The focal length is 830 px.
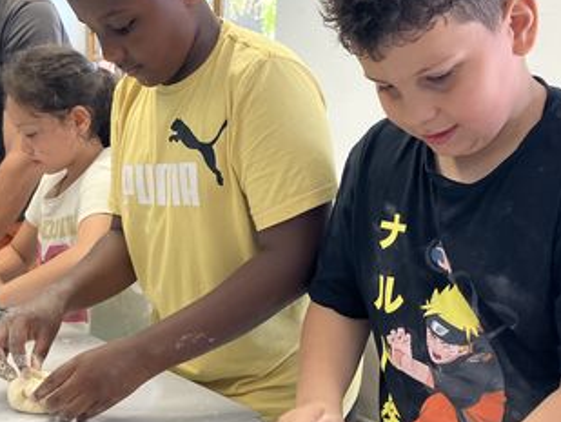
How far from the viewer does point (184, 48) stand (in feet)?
3.46

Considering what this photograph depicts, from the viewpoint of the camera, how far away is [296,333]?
1135mm

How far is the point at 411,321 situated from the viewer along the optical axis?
0.87 meters

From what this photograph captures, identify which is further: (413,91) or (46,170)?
(46,170)

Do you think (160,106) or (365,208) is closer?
(365,208)

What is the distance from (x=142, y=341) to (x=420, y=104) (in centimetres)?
43

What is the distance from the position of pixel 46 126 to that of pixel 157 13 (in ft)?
1.79

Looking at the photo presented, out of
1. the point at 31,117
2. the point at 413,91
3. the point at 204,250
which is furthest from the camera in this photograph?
the point at 31,117

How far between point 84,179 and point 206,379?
1.67 feet

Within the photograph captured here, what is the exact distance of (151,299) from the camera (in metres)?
1.19

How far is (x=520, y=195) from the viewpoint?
779 millimetres

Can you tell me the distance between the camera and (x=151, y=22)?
1.01 metres

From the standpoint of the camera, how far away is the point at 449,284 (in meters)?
0.83

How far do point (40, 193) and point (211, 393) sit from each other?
0.74 m

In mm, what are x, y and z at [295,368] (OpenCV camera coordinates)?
(18, 210, 1120)

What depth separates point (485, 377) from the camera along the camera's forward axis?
82 centimetres

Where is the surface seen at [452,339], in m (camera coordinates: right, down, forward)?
(0.17, 0.13, 0.84)

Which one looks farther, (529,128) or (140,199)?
(140,199)

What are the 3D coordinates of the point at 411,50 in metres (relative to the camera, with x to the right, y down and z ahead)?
(0.11, -0.14, 0.71)

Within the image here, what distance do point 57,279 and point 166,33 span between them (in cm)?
49

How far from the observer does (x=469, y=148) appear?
2.59 ft

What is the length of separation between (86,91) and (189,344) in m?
0.70

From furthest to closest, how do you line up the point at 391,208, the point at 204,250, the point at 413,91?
the point at 204,250 > the point at 391,208 > the point at 413,91
